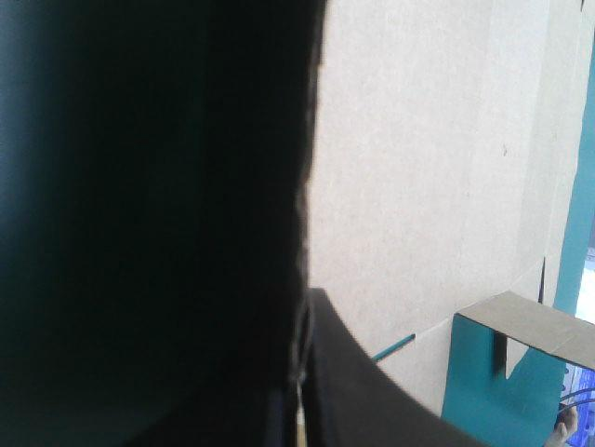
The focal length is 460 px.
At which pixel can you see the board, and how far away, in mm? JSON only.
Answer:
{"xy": [418, 186], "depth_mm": 258}

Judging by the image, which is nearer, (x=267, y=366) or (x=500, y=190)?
(x=267, y=366)

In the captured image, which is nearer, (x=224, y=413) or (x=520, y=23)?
(x=224, y=413)

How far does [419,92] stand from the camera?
243mm

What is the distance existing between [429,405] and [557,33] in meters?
0.368

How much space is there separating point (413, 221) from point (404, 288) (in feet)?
0.127

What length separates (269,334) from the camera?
0.299ft

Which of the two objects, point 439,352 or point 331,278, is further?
point 439,352

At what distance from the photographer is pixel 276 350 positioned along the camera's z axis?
0.086 m

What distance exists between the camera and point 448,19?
0.845ft

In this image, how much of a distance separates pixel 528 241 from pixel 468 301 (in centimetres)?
16.8

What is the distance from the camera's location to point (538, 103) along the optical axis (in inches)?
17.06

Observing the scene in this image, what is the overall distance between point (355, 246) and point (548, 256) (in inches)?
17.80

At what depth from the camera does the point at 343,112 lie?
191mm

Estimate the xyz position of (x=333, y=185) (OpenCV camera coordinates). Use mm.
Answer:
(17, -6, 193)

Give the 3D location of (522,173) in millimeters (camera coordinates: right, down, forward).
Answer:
(209, -25, 423)

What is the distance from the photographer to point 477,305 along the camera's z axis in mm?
369

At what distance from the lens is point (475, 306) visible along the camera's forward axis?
1.198ft
